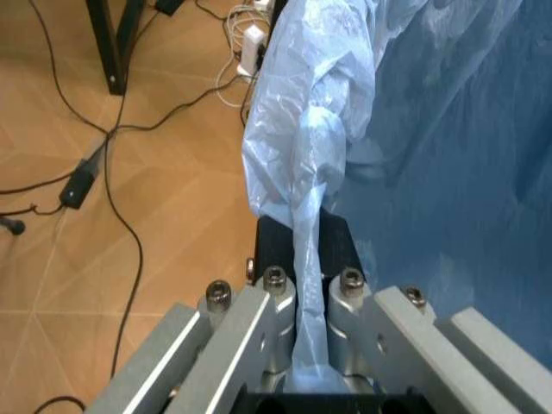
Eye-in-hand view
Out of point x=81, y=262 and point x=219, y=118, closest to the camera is point x=81, y=262.
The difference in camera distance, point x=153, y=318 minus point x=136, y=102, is -33.3 cm.
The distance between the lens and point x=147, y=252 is 83.7 cm.
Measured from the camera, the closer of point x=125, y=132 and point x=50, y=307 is point x=50, y=307.
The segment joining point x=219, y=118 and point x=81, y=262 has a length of 61.5 cm.
